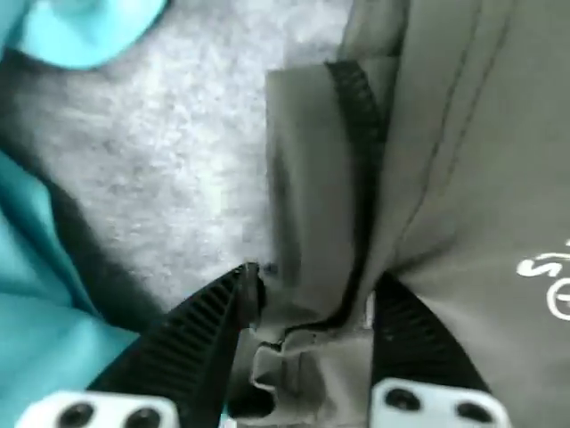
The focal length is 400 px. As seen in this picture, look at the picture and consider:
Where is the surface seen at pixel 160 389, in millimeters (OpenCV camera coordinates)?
(-23, 36, 82)

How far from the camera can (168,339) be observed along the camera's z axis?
9.4cm

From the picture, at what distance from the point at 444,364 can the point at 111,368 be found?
2.73 inches

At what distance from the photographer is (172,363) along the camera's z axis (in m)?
0.088

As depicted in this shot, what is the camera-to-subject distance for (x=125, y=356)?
89 millimetres

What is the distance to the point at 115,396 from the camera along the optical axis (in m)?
0.076

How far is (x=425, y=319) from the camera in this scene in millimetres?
97

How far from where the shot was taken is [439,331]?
0.093 meters

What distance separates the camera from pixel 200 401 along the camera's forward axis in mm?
84

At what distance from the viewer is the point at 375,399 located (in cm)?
7.4

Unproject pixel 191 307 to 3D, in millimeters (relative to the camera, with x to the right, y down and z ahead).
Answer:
(-21, 25, 104)

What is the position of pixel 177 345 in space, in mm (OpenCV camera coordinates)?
(-22, 31, 93)

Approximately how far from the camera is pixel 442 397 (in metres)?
0.074

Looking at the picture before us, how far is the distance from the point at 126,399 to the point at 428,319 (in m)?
0.069
